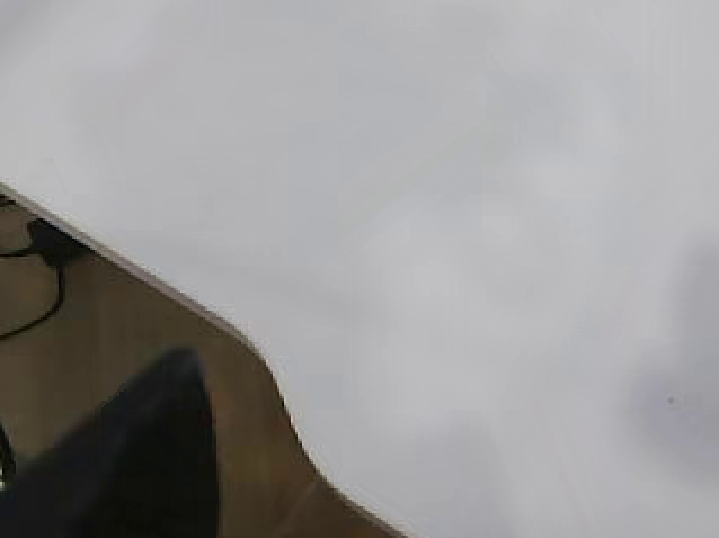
Give me the depth of point (163, 512). (Unit: millimetres)
Answer: about 109 millimetres
From the camera, how far is point (343, 226) in millimetres?
Answer: about 385 millimetres
Now determine: point (573, 25) or point (66, 386), which is farther from the camera?
Answer: point (66, 386)
Give the depth of point (460, 368) relative to the camera. (Unit: millimetres)
Answer: about 354 millimetres
Please report the distance between the lens and point (55, 424). (Unit: millimetres)
Answer: about 1235 millimetres
Along the viewing direction, how far away is point (140, 113) in millimetres?
Answer: about 420 millimetres
